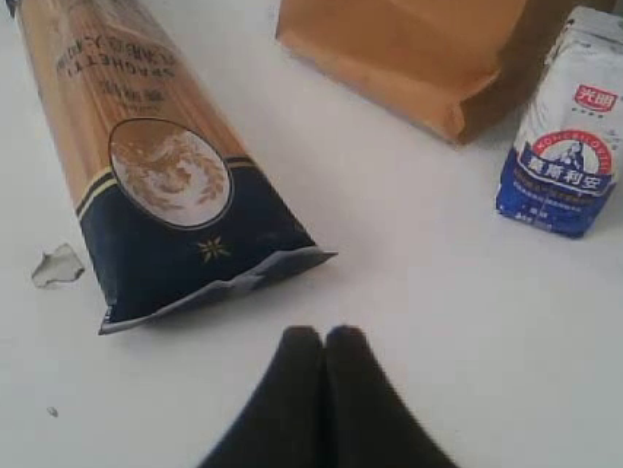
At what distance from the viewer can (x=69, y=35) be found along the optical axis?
369 millimetres

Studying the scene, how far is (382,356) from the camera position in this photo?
298 millimetres

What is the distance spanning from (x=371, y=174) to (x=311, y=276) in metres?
0.083

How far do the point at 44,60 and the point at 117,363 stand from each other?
0.597ft

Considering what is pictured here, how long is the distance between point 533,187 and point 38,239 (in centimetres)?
23.1

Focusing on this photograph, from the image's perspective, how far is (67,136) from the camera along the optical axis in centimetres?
33.9

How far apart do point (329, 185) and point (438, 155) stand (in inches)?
2.83

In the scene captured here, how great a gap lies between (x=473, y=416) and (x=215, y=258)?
118 mm

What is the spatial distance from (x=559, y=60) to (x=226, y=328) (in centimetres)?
18.4

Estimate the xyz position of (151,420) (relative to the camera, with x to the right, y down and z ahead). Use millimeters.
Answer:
(-58, 67, 264)

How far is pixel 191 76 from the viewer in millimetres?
399

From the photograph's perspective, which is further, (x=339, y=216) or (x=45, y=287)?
(x=339, y=216)

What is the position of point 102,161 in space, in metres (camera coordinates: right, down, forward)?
(-0.092, -0.032, 0.317)

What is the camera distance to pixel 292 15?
423 millimetres

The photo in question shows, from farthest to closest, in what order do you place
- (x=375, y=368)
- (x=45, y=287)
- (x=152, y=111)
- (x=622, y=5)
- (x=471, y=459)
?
(x=622, y=5)
(x=152, y=111)
(x=45, y=287)
(x=471, y=459)
(x=375, y=368)

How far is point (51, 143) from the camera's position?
36.4cm

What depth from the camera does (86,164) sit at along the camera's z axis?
1.051 feet

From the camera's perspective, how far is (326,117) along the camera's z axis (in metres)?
0.412

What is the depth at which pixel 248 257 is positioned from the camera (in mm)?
295

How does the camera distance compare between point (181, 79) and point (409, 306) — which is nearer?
point (409, 306)

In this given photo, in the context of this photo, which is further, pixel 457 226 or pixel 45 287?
pixel 457 226

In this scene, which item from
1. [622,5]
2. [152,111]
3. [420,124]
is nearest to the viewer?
[152,111]

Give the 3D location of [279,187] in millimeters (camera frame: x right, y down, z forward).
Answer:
(-16, -24, 364)
